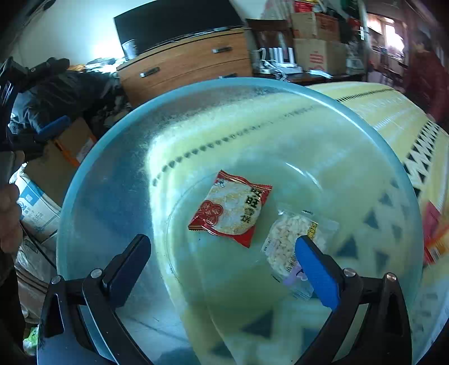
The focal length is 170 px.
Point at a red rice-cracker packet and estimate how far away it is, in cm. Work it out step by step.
Location: (231, 208)
Endpoints: (205, 198), (257, 218)
Size in the image = √((257 - 205)² + (218 - 198)²) = 56 px
Actual size ≈ 6.7 cm
Distance = focal length · actual size / size in the image = 170 · 6.7 / 56 = 20.3 cm
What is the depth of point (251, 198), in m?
0.20
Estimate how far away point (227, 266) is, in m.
0.18
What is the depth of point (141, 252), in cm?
8.8
